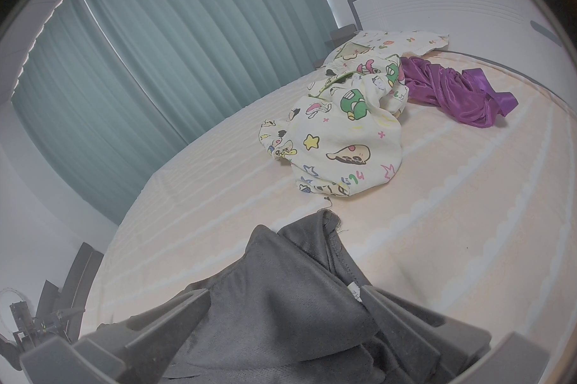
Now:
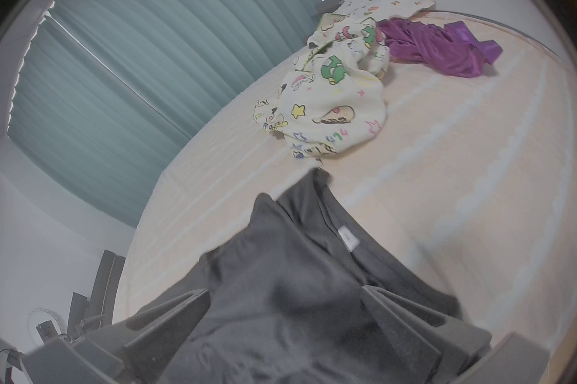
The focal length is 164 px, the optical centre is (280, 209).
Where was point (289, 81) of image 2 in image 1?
[303, 107]
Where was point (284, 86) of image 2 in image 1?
[296, 110]
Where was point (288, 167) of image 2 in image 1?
[293, 200]
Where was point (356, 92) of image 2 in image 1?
[376, 133]
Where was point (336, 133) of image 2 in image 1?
[352, 175]
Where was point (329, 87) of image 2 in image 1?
[347, 122]
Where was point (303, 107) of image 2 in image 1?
[317, 138]
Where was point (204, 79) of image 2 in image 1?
[211, 86]
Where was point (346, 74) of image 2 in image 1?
[368, 112]
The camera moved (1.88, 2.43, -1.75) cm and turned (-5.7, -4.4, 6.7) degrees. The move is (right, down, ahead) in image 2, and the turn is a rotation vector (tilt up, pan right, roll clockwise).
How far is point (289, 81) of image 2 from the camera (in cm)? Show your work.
Match in image 1: (303, 107)
Lens distortion: too large to triangulate
Depth ≈ 24.3 cm
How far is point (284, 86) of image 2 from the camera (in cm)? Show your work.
Match in image 1: (296, 110)
Lens distortion: too large to triangulate
Depth ≈ 25.5 cm
